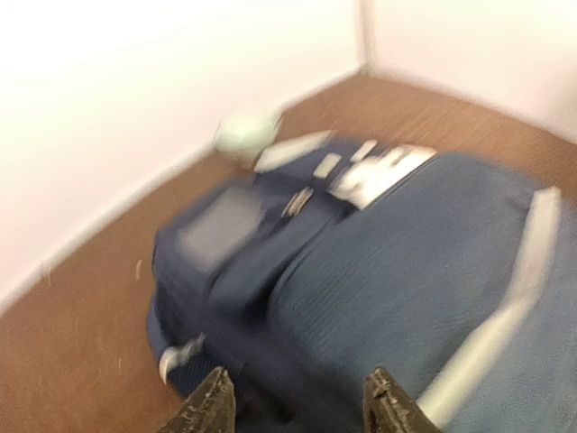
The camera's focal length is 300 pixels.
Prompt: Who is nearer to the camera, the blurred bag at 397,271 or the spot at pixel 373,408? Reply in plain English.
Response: The spot at pixel 373,408 is closest.

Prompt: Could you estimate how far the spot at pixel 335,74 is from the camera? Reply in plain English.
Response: Approximately 0.763 meters.

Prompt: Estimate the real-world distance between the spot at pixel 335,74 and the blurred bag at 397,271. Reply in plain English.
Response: Approximately 0.740 meters.

